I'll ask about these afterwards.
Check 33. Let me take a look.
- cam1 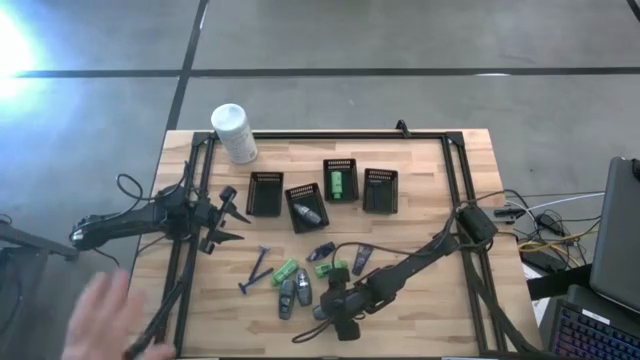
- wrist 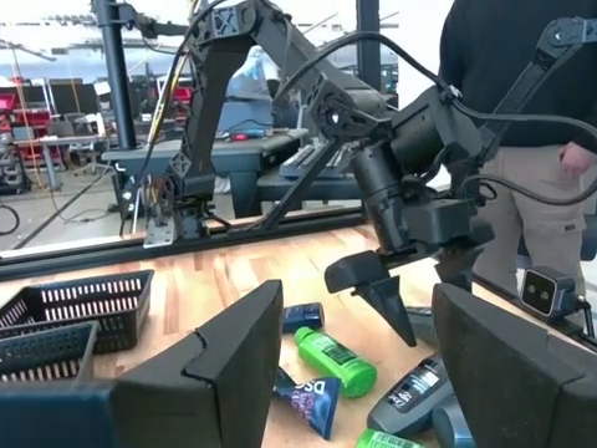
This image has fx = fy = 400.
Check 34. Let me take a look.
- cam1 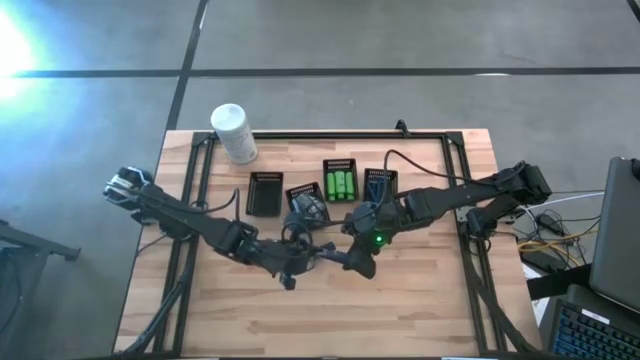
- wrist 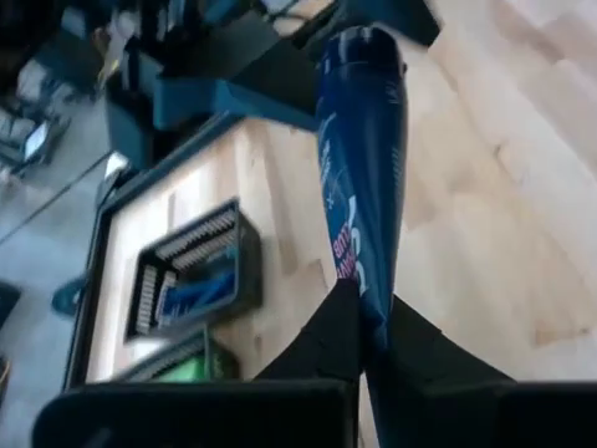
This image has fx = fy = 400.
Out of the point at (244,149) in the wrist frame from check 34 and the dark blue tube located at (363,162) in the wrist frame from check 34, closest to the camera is the dark blue tube located at (363,162) in the wrist frame from check 34.
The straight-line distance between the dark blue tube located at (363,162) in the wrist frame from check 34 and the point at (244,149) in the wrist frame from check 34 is 18 inches.
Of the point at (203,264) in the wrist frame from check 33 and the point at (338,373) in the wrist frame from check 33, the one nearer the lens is the point at (338,373) in the wrist frame from check 33.
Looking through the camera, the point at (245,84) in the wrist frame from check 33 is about 55 inches away.
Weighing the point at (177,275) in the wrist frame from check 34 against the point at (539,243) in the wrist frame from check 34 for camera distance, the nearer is the point at (539,243) in the wrist frame from check 34.
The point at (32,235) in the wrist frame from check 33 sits 120 inches from the camera.
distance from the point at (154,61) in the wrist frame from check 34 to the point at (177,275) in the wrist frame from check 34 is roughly 15 inches
